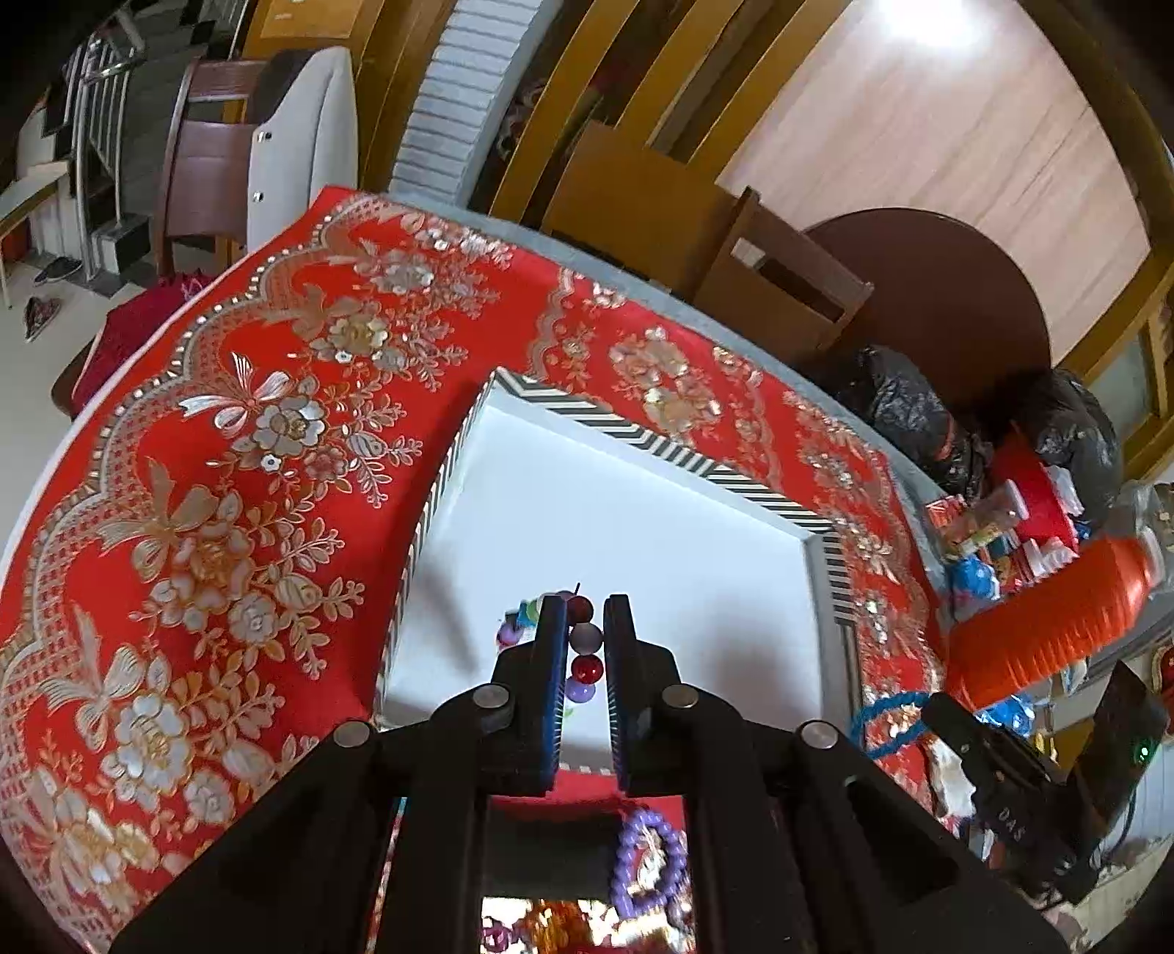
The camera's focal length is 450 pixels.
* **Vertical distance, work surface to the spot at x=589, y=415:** 0.030 m
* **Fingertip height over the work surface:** 0.119 m
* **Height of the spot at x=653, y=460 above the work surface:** 0.016 m
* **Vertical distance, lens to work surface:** 0.234 m
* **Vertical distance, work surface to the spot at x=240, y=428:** 0.000 m
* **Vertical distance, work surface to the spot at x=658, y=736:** 0.164 m
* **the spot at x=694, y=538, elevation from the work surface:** 0.000 m
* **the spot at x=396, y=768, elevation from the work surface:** 0.153 m
